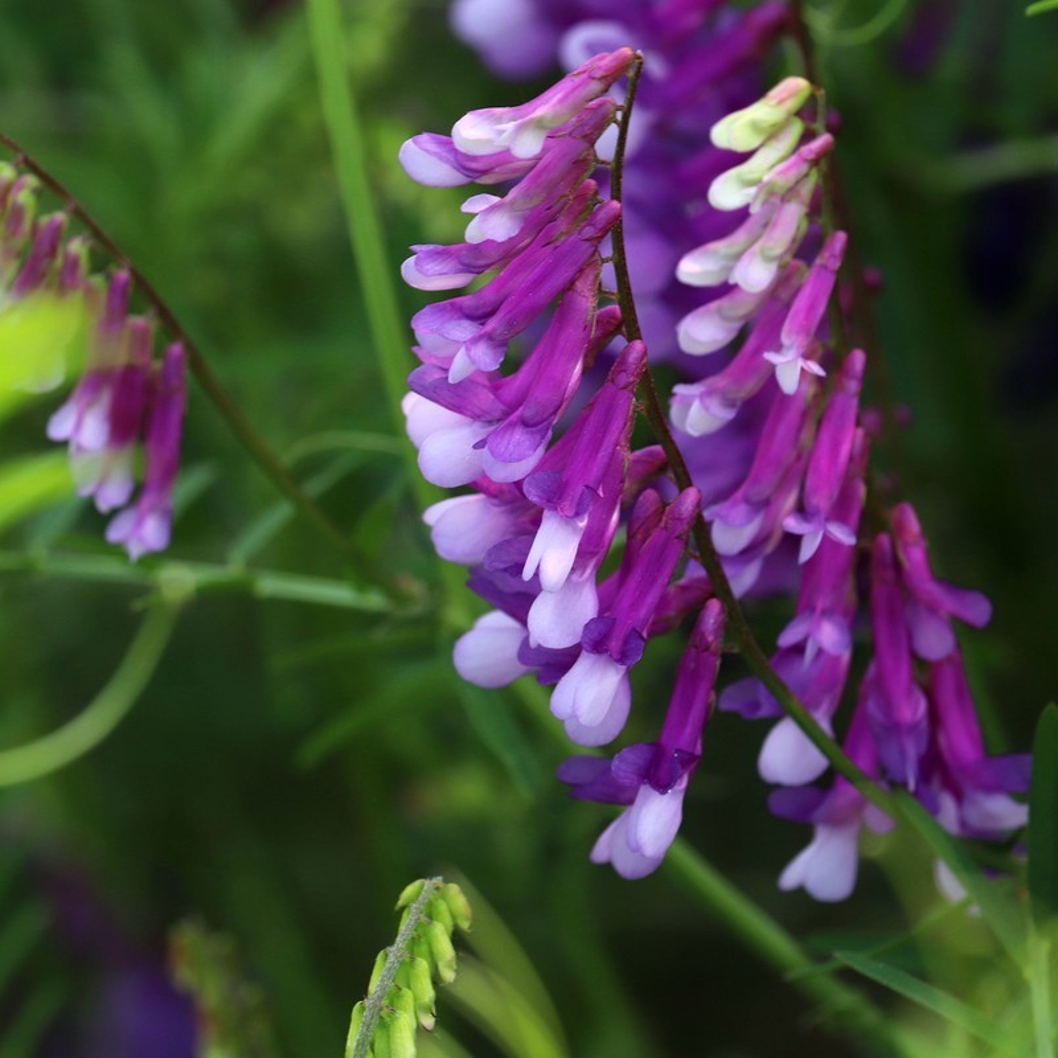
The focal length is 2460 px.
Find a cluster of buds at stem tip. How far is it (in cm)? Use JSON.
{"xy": [52, 267], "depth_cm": 16.9}
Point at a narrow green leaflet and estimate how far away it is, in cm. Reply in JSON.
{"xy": [1049, 819], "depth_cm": 15.3}
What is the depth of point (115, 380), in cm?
17.7
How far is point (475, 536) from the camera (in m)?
0.153
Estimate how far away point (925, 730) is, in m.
0.163
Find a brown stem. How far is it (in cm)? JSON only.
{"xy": [199, 365], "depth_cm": 17.8}
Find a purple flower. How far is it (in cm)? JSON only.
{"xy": [653, 763], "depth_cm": 15.1}
